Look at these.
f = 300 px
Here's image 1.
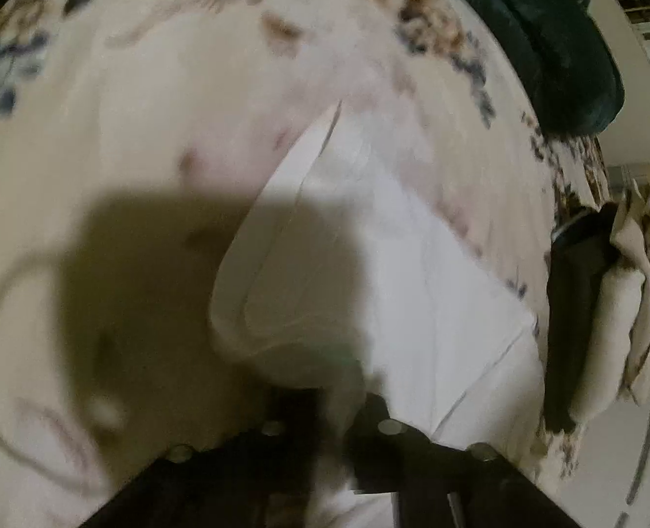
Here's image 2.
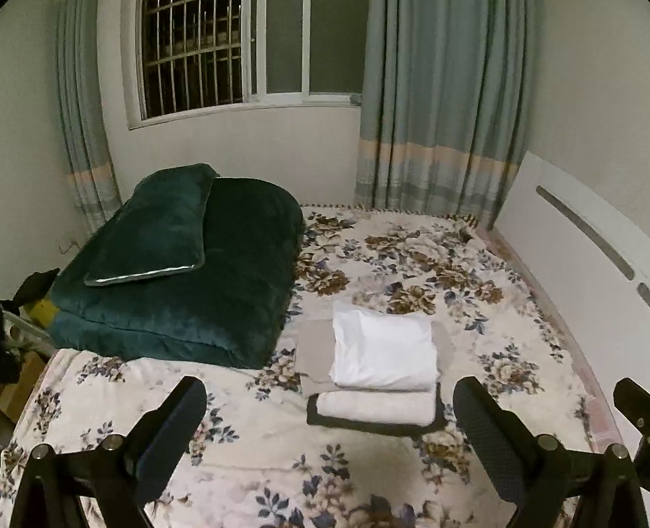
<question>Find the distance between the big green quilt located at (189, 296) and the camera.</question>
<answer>Around 0.721 meters</answer>
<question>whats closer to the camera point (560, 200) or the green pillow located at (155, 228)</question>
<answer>The green pillow located at (155, 228)</answer>
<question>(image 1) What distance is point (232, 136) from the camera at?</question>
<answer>Around 0.112 meters</answer>
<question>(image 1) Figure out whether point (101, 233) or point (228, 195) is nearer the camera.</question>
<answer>Point (101, 233)</answer>
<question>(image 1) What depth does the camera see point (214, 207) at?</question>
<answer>Around 0.108 meters</answer>
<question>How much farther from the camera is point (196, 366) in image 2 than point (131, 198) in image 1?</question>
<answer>0.613 meters</answer>
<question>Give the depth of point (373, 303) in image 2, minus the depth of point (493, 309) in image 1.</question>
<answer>0.693 meters</answer>
